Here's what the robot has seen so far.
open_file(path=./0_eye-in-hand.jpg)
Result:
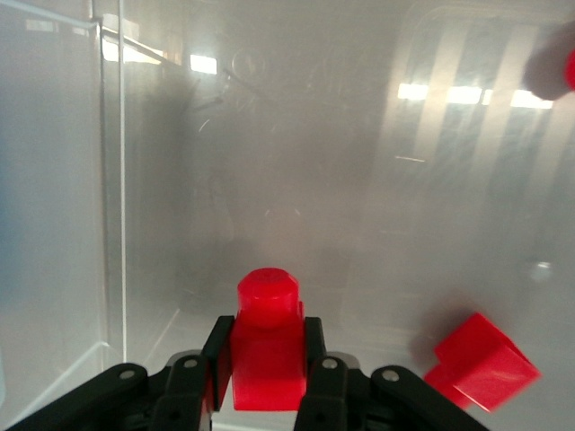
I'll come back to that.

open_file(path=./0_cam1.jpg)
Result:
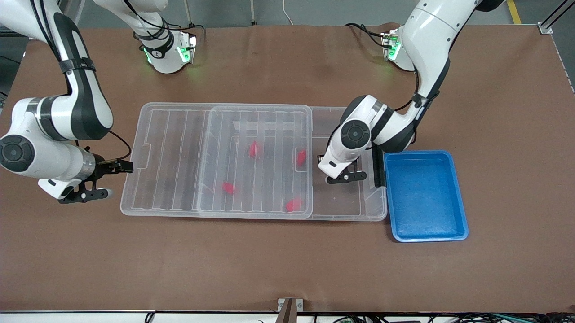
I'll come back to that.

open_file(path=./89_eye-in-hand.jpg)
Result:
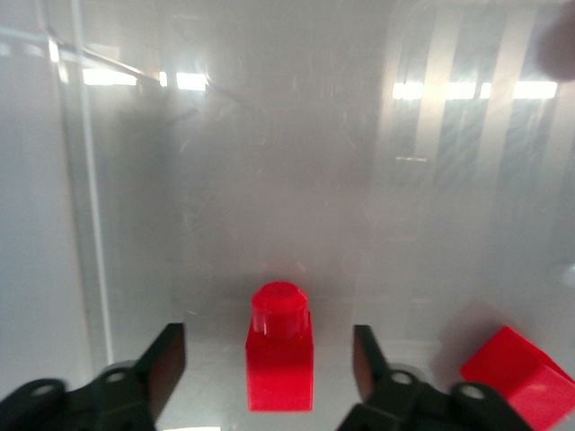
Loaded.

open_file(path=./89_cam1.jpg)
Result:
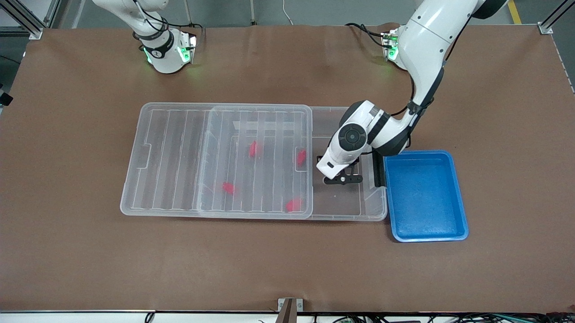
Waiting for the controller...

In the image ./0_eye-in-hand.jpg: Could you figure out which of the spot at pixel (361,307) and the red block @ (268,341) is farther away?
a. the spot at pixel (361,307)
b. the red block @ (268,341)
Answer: a. the spot at pixel (361,307)
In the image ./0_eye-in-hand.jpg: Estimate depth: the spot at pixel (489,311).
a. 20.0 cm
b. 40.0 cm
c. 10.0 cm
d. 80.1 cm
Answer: a. 20.0 cm
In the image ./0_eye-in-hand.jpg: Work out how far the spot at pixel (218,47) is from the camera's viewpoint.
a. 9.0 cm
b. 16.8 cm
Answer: b. 16.8 cm
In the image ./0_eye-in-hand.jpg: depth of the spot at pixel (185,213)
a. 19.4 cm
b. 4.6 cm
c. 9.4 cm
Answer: a. 19.4 cm
